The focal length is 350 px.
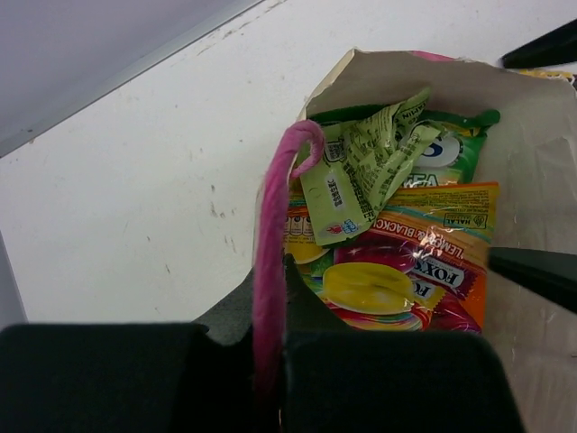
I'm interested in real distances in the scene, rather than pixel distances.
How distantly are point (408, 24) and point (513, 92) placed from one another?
11.90 inches

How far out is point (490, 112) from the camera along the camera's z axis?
0.213 m

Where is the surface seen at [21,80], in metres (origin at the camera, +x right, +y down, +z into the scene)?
(-0.367, -0.186, 0.467)

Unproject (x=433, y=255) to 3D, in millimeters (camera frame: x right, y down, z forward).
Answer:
(79, 21, 199)

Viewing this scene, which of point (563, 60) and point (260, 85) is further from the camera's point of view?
point (260, 85)

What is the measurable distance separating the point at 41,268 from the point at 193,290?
230 millimetres

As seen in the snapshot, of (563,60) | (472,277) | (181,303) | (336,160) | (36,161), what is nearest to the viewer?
(563,60)

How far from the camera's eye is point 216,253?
0.439 metres

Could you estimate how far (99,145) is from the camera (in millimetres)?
493

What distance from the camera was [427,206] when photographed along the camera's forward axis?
203 mm

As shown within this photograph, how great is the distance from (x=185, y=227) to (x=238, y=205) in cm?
7.6

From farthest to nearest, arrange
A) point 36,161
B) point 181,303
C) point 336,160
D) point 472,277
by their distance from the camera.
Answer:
point 36,161 → point 181,303 → point 336,160 → point 472,277

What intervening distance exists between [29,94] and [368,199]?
529 mm

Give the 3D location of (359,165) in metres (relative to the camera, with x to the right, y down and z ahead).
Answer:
(0.039, -0.033, 0.213)

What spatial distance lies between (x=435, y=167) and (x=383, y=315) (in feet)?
0.308

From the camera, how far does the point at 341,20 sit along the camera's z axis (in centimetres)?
45.6

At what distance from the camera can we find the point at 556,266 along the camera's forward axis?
0.106 metres

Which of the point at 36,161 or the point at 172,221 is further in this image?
the point at 36,161

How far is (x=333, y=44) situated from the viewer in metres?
0.453

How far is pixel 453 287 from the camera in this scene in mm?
199

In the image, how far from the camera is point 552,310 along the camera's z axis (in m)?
0.348

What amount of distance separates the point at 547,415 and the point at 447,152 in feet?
1.028

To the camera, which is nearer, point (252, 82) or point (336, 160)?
point (336, 160)
